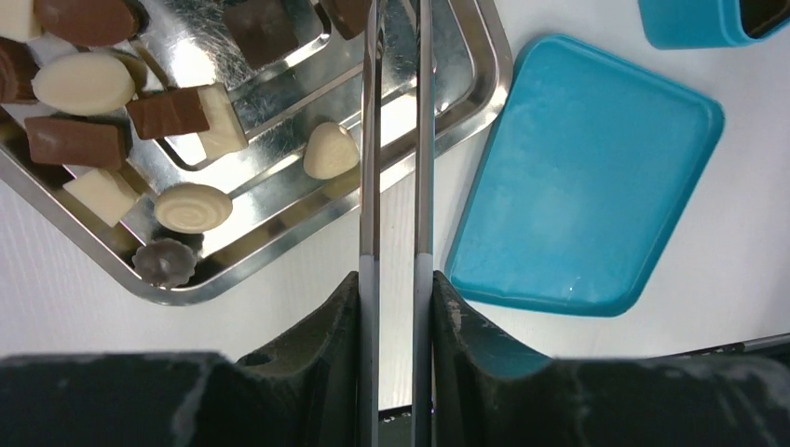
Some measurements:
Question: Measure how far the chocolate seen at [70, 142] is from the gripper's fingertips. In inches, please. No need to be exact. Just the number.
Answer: 7

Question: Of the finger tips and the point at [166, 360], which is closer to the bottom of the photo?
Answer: the point at [166, 360]

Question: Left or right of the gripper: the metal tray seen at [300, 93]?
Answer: left

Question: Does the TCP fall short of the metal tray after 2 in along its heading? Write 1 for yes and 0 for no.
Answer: 1

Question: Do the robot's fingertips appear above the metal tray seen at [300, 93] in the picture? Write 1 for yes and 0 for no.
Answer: 0

